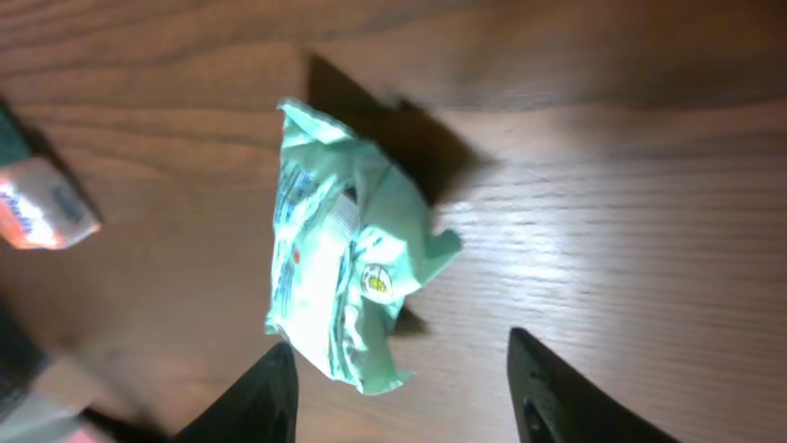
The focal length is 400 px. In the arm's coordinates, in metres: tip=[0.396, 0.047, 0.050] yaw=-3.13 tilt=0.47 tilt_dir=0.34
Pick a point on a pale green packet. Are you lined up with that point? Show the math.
Pale green packet: at (359, 252)
Going straight down, the gripper lands at: (445, 268)
Offset right in the picture ≈ -0.022 m
Offset up in the picture ≈ 0.008 m
Picture right, in the arm's axes = (cos(yaw), sin(yaw)) = (cos(-3.13), sin(-3.13)) = (-1.000, -0.012)
Picture up, in the arm's axes = (-sin(yaw), cos(yaw)) = (0.012, -1.000)
Move = offset right × picture right + offset up × picture up = -0.022 × (-1.000, -0.012) + 0.008 × (0.012, -1.000) = (0.022, -0.008) m
Target = tip + move = (0.396, 0.047) + (0.022, -0.008) = (0.418, 0.039) m
Distance to move = √(0.022² + (-0.008)²) = 0.023 m
Lined up (within 0.02 m)? 0.023 ≥ 0.02, so no
